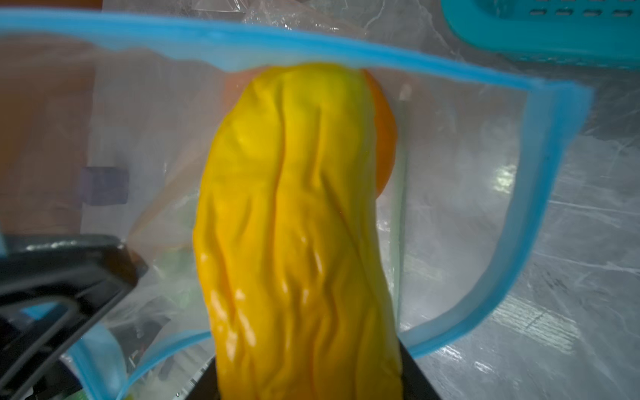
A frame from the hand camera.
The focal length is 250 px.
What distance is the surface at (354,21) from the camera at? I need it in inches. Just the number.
10.0
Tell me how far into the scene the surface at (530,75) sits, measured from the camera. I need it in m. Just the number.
0.197
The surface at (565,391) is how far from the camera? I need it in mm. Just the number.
202
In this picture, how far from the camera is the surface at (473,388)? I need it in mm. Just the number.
229
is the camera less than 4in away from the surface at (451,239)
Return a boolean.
False
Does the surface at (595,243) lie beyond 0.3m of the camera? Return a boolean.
False
